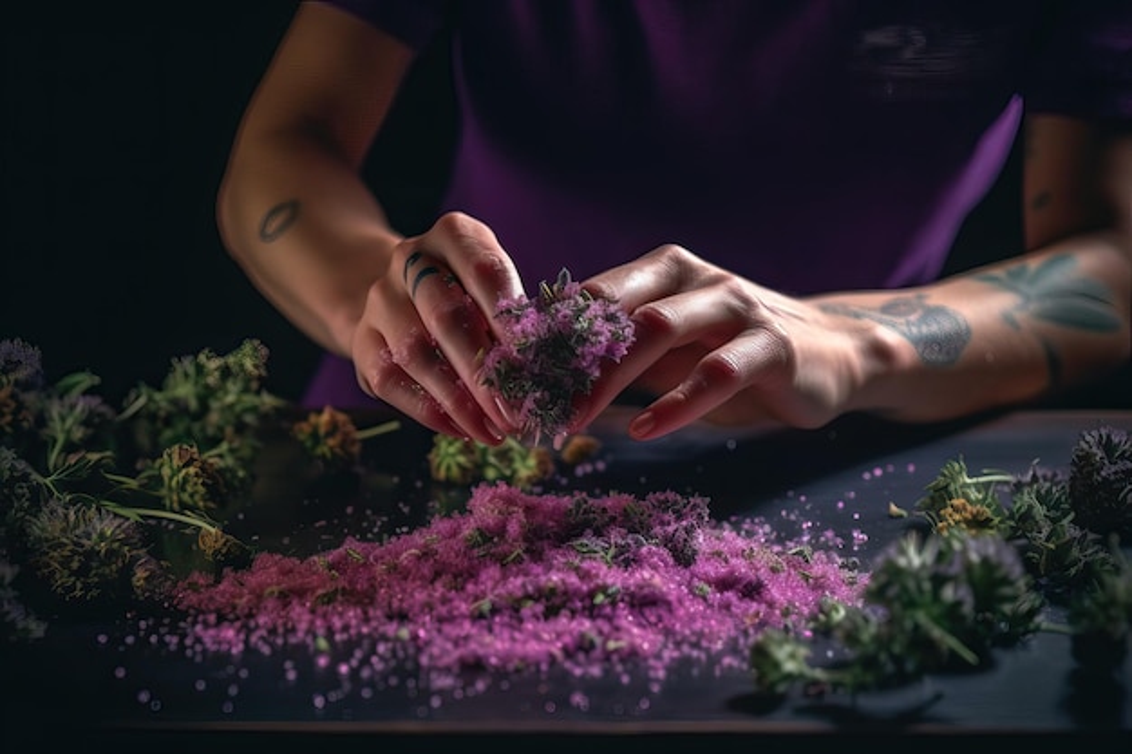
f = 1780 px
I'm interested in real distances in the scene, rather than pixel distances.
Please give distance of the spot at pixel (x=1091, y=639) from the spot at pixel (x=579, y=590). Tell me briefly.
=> I get 11.1in.
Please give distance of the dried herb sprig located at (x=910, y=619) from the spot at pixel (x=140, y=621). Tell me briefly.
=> I get 17.4in.
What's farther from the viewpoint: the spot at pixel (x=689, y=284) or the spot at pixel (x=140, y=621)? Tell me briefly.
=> The spot at pixel (x=689, y=284) is further.
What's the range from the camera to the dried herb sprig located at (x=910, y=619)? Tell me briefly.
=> I'd estimate 36.0in.
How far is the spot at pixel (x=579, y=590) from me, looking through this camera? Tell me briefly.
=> Maybe 40.0in.
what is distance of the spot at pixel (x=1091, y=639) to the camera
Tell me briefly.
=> The camera is 37.0in from the spot at pixel (x=1091, y=639).
